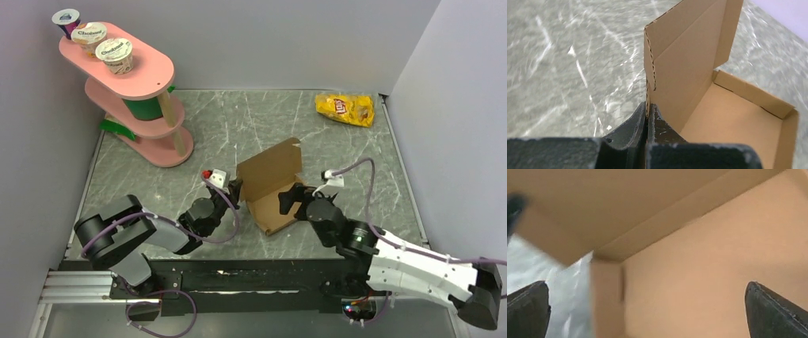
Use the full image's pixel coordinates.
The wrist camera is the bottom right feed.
Input: Please find the distance between the paper box @ (723, 268) and the gripper's fingertips.
Output: 16.2 centimeters
